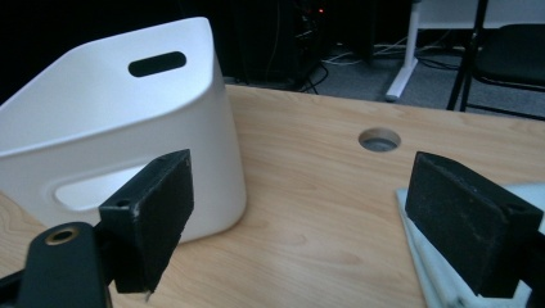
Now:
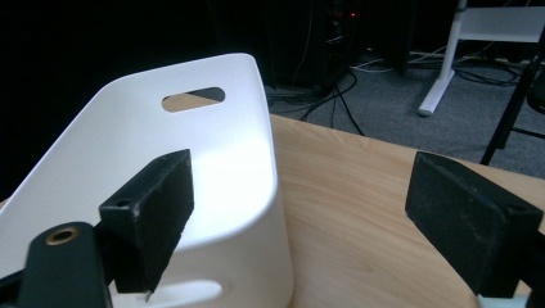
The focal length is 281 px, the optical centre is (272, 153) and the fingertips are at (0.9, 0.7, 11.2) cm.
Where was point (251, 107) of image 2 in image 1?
[207, 66]
